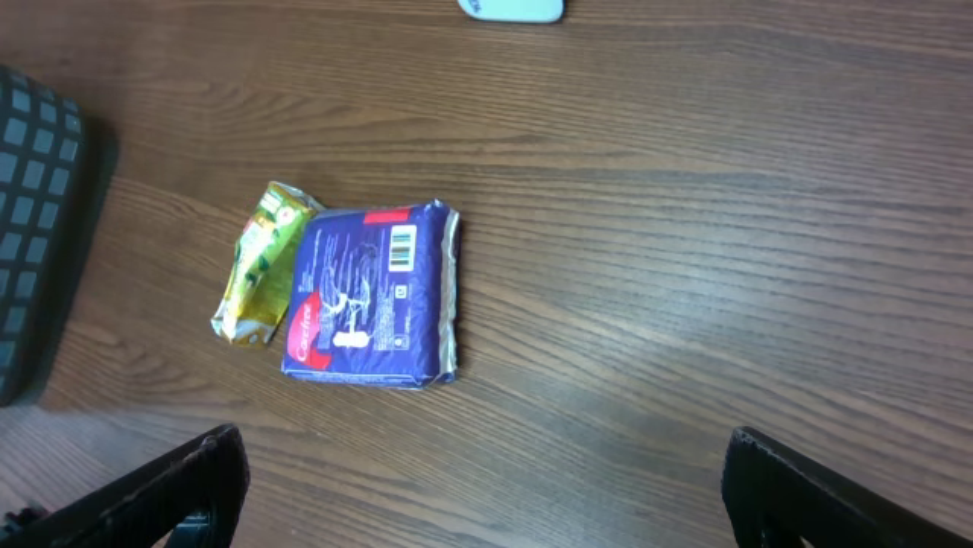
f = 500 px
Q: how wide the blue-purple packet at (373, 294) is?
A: 0.122 meters
